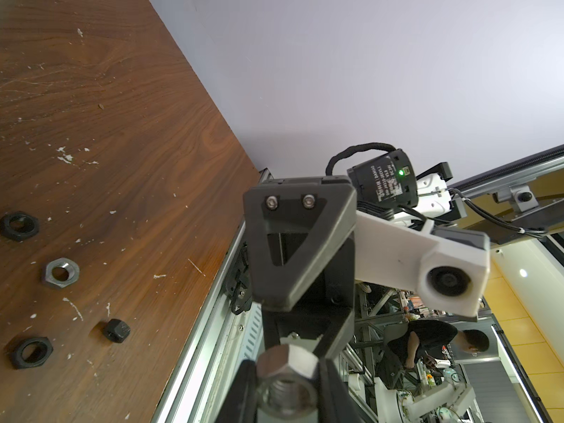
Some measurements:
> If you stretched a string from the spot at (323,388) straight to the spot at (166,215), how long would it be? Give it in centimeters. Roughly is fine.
I'd say 33 centimeters.
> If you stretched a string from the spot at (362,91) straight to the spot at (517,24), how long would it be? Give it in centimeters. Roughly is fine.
I'd say 26 centimeters.
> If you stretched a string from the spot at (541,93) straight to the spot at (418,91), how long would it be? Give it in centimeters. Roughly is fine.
I'd say 22 centimeters.
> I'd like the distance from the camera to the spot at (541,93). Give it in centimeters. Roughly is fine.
The spot at (541,93) sits about 47 centimeters away.
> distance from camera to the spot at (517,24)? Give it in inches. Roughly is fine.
Somewhere near 17 inches.
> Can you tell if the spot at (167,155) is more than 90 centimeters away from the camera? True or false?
false
